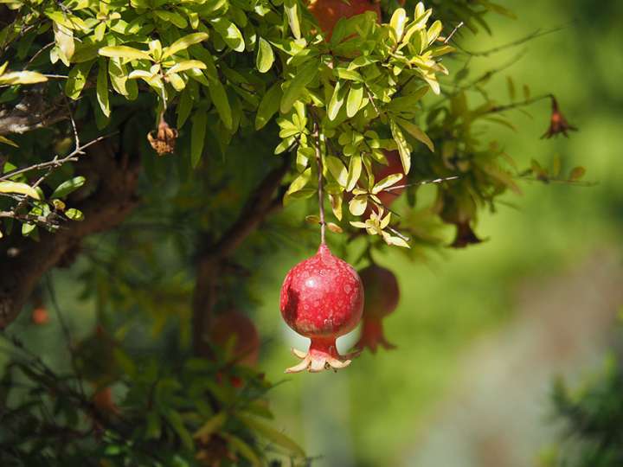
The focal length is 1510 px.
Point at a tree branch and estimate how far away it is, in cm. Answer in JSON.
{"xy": [227, 249], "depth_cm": 103.9}
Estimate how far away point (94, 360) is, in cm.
106.6
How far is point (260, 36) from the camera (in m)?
0.770
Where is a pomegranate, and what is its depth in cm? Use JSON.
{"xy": [321, 307], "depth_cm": 75.2}
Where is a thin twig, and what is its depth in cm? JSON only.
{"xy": [320, 182], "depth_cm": 76.7}
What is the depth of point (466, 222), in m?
0.924
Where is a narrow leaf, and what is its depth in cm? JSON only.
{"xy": [197, 137], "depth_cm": 80.1}
